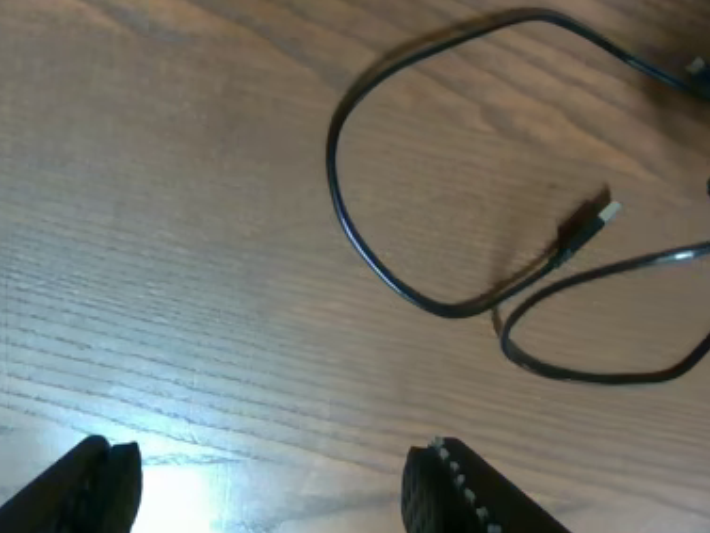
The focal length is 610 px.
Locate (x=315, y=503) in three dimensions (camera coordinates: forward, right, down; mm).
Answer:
(311, -21, 120)

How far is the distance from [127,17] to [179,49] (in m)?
0.025

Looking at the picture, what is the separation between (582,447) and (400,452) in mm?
106

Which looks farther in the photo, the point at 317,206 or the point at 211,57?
the point at 317,206

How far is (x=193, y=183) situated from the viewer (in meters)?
0.263

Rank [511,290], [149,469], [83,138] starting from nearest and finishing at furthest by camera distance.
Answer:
[83,138], [149,469], [511,290]

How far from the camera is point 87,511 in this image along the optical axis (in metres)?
0.080

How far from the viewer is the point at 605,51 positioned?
311mm

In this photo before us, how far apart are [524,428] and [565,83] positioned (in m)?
0.177

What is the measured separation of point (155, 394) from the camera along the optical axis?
275mm

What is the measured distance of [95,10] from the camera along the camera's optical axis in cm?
23.7

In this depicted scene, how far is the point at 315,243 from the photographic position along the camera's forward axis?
285 mm

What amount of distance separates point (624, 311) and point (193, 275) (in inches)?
8.92

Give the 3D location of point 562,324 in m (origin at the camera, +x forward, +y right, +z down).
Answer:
(0.334, 0.105, 0.030)

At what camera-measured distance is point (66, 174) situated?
24.6 centimetres

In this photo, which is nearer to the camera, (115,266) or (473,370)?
(115,266)

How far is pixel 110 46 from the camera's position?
242 mm

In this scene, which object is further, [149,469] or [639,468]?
[639,468]

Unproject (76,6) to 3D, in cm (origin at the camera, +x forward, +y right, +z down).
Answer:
(23.5, -11.4, -10.6)

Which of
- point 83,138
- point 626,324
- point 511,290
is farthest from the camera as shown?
point 626,324

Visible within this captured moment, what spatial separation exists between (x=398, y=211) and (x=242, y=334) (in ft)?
0.306

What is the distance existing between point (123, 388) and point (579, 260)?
0.768 feet

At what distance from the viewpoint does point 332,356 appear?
298mm
